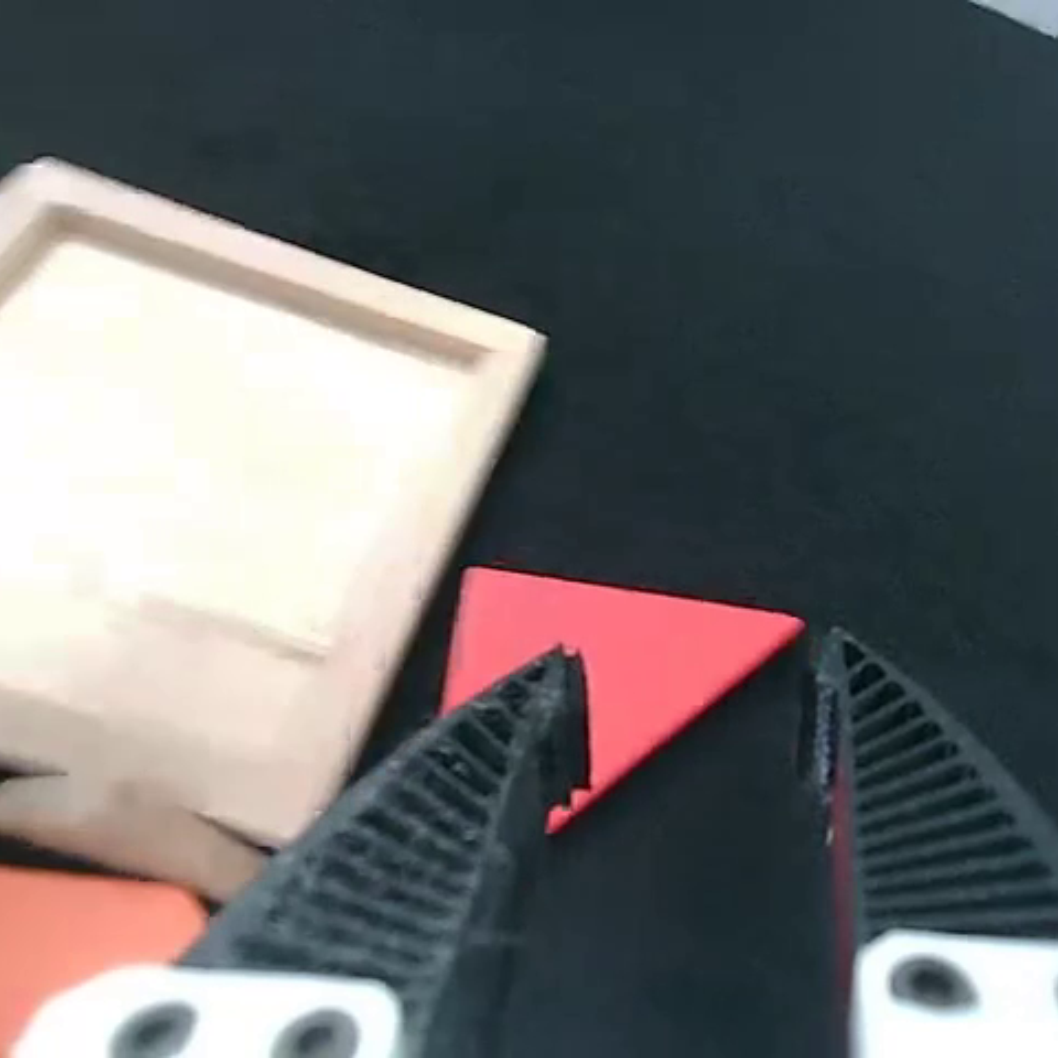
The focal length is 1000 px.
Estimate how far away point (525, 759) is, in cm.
11.1
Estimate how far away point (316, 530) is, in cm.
19.6
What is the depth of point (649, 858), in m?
0.180
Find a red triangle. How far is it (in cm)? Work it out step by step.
Location: (613, 664)
Edges: (601, 797), (633, 590)
Apparent size = √((633 − 601)² + (797 − 590)²) = 209 px
Real size ≈ 4.0 cm
Distance from the camera = focal length × real size ÷ apparent size = 1000 × 4.0 ÷ 209 = 19.1 cm
